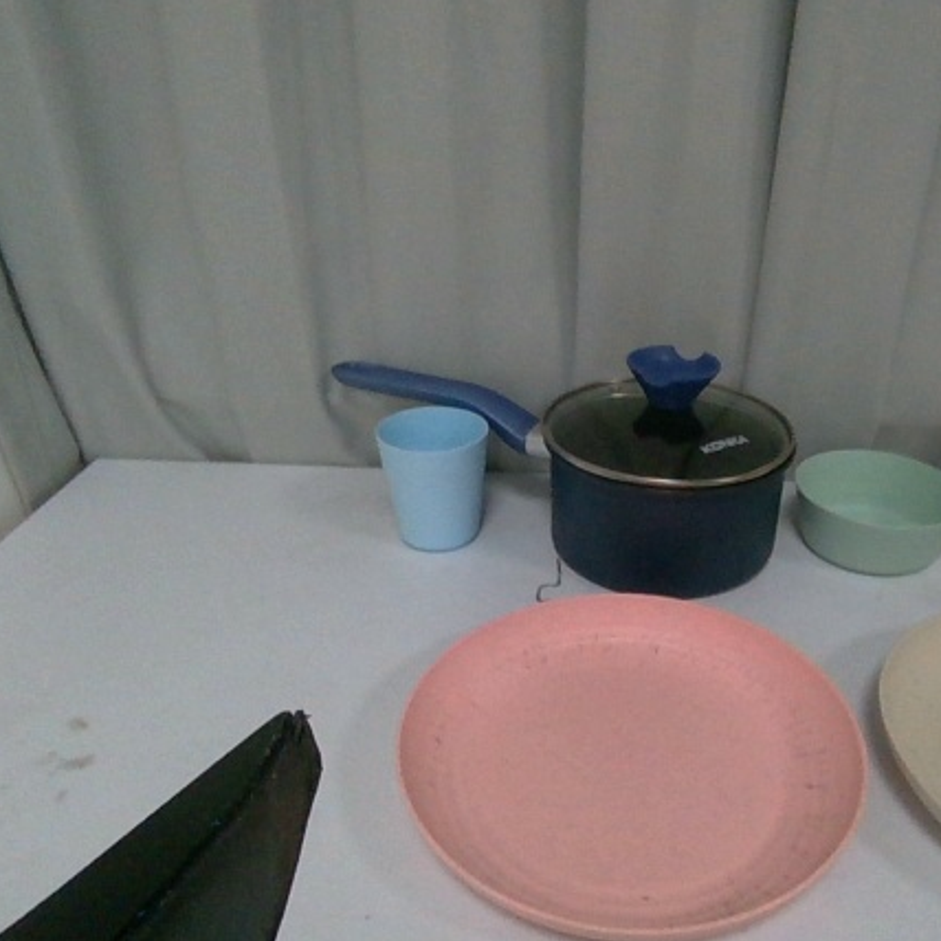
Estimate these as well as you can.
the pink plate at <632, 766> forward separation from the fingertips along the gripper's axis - 25 cm
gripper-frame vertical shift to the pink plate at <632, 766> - down by 25 cm
